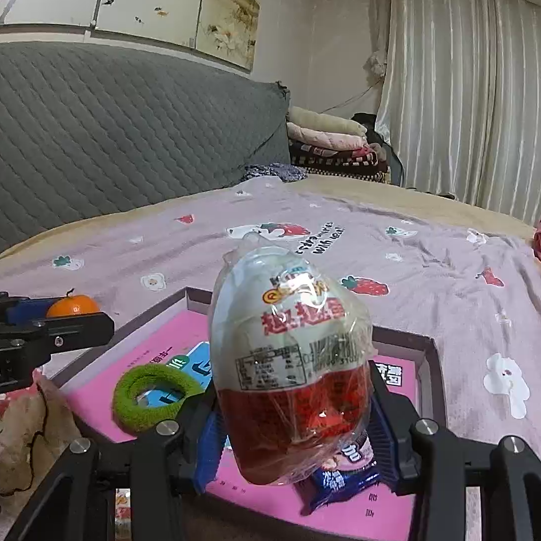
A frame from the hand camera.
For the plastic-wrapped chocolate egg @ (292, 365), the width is 1.9 in.
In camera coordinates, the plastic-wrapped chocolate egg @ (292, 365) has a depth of 3.0 in.
